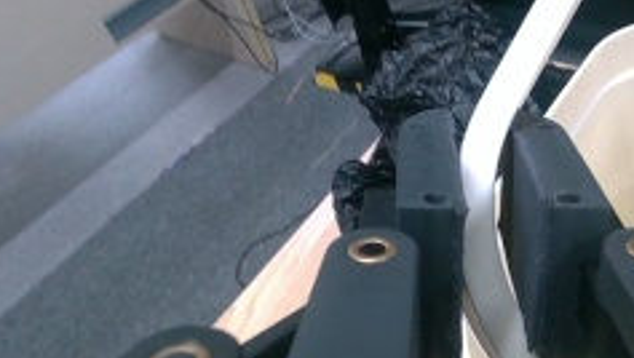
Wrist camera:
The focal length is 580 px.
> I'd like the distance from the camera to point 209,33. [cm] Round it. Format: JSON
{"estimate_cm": 187}
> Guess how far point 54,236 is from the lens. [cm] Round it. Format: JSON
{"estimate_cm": 157}
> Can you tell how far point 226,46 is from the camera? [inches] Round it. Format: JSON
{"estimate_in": 74}
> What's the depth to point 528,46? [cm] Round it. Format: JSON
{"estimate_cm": 11}
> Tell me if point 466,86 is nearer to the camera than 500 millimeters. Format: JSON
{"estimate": true}
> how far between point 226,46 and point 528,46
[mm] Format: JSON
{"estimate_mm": 1837}
